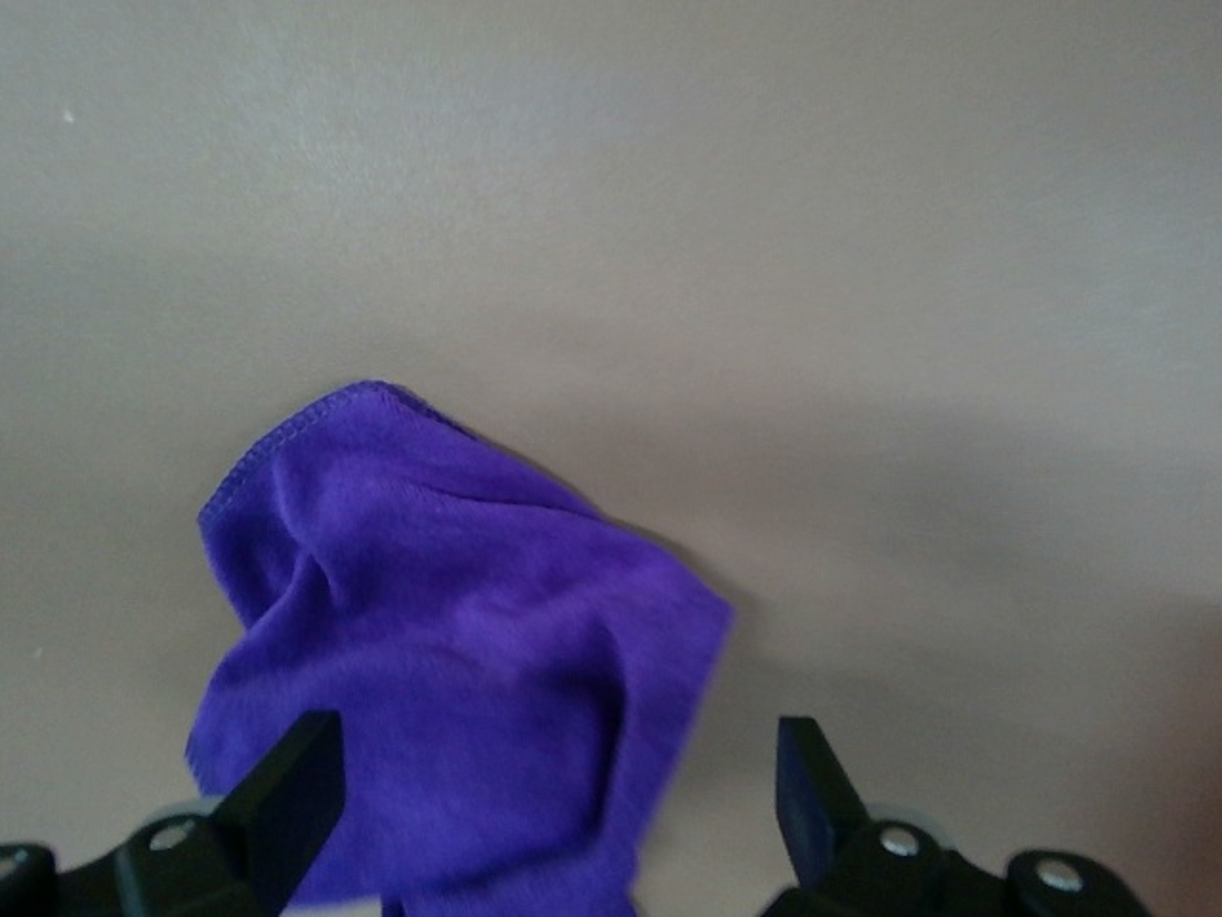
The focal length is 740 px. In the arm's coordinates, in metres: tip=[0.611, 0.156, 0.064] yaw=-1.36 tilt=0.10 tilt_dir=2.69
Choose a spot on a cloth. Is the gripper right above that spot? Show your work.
Cloth: pixel (510, 650)
Spot straight below the gripper: (583, 651)
Gap right in the picture ≈ -0.021 m
Gap up in the picture ≈ -0.003 m
Picture right, in the arm's axes = (cos(yaw), sin(yaw)) = (cos(-1.36), sin(-1.36)) = (0.209, -0.978)
Picture up, in the arm's axes = (-sin(yaw), cos(yaw)) = (0.978, 0.209)
Move = gap right · picture right + gap up · picture up = -0.021 · (0.209, -0.978) + (-0.003) · (0.978, 0.209) = (-0.007, 0.020) m
New position = tip + move = (0.611, 0.156) + (-0.007, 0.020) = (0.604, 0.176) m
Distance to move = √((-0.007)² + 0.020²) = 0.021 m
Lined up (within 0.02 m)? 0.021 ≥ 0.02, so no
